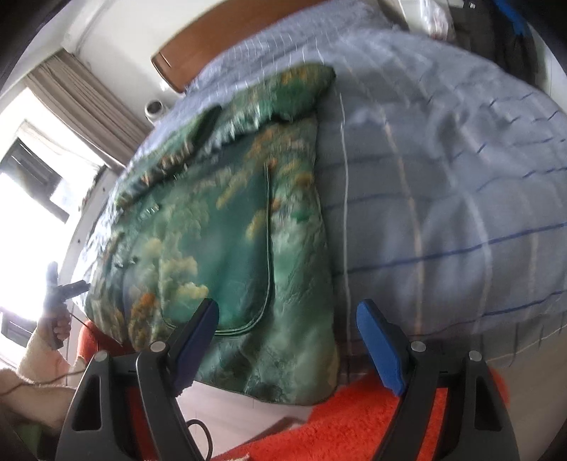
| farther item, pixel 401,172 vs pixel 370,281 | Pixel 401,172. |
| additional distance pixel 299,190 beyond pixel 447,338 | 5 cm. |
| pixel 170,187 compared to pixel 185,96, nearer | Pixel 170,187. |
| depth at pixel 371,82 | 27 cm. |
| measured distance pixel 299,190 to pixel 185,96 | 152 cm. |
